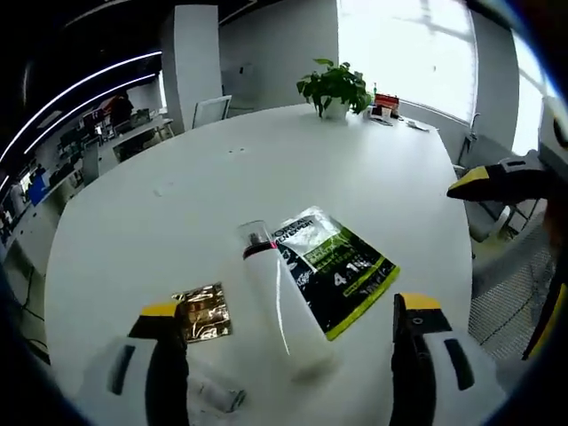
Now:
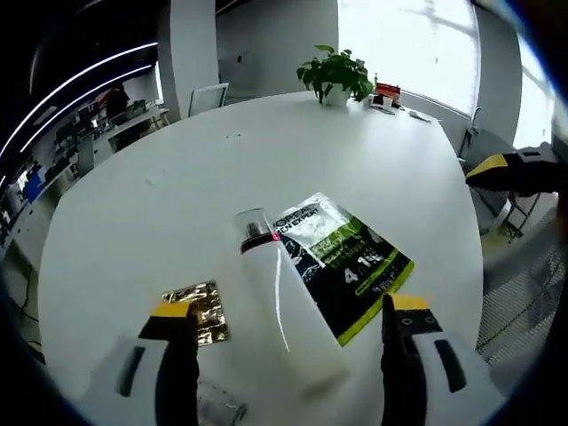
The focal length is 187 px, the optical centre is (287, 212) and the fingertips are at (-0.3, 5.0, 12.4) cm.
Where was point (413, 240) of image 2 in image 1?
[406, 247]
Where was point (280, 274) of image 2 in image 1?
[276, 276]
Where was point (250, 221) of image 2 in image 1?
[252, 231]
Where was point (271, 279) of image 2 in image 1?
[269, 281]
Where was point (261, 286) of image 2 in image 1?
[260, 287]
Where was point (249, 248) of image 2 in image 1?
[250, 254]
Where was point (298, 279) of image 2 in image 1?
[292, 282]
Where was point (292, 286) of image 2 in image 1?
[287, 288]
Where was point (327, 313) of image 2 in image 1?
[317, 312]
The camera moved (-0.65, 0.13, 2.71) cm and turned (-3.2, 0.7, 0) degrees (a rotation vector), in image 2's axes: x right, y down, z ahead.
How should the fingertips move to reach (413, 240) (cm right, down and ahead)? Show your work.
Same point in image 1: (406, 247)
Lens distortion: too large to triangulate
Depth ≈ 19.7 cm
Right of the camera ≈ 15.9 cm
Down from the camera ≈ 3.5 cm
Offset = (right, down, depth) - fingertips = (15.9, 3.5, 19.7) - (-0.3, 5.0, 12.4) = (16.2, -1.5, 7.3) cm
Between the fingers? no
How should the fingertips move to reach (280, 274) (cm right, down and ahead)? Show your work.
Same point in image 1: (276, 276)
Lens distortion: small
Without the rotation = (276, 276) rotated by (3.2, -0.7, 0) degrees = (274, 265)
Parallax in y = 265 - 274 = -9 px, too small to triangulate
Depth ≈ 13.3 cm
Right of the camera ≈ -0.6 cm
Down from the camera ≈ 4.6 cm
Offset = (right, down, depth) - fingertips = (-0.6, 4.6, 13.3) - (-0.3, 5.0, 12.4) = (-0.3, -0.4, 0.9) cm
Between the fingers? maybe
